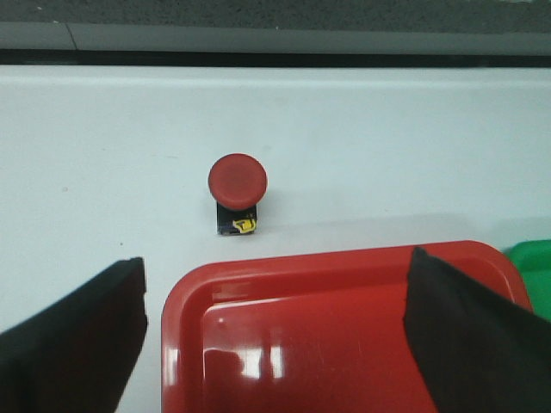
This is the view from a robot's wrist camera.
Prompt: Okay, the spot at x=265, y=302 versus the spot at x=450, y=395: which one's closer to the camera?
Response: spot at x=450, y=395

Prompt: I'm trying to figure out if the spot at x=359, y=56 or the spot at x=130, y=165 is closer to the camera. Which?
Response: spot at x=130, y=165

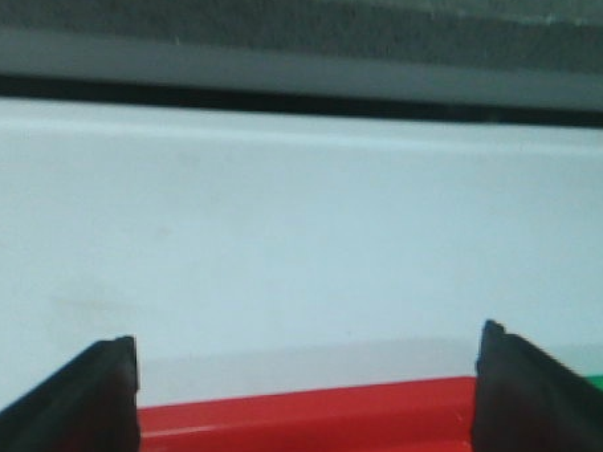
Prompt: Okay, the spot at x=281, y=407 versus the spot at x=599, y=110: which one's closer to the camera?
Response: spot at x=281, y=407

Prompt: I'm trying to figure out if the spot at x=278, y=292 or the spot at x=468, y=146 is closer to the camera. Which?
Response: spot at x=278, y=292

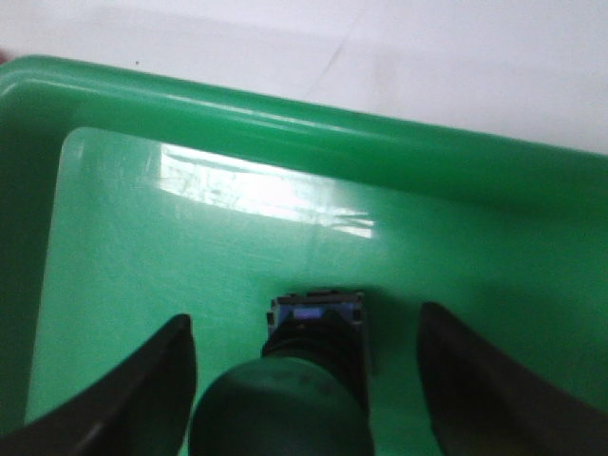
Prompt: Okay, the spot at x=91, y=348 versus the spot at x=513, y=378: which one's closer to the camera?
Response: spot at x=513, y=378

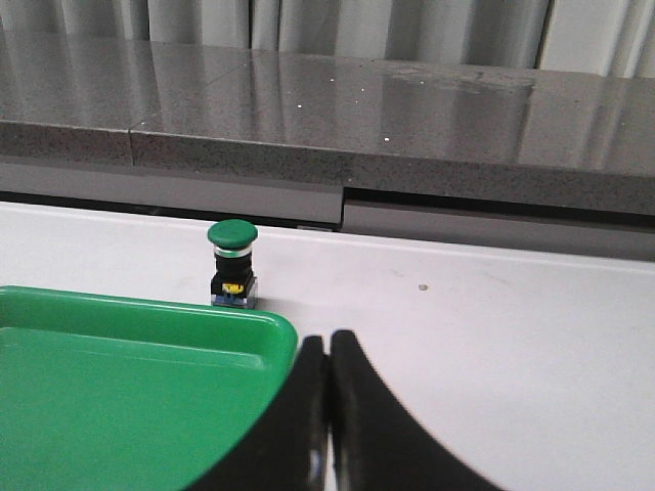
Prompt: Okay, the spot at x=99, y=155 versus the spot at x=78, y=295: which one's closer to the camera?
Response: spot at x=78, y=295

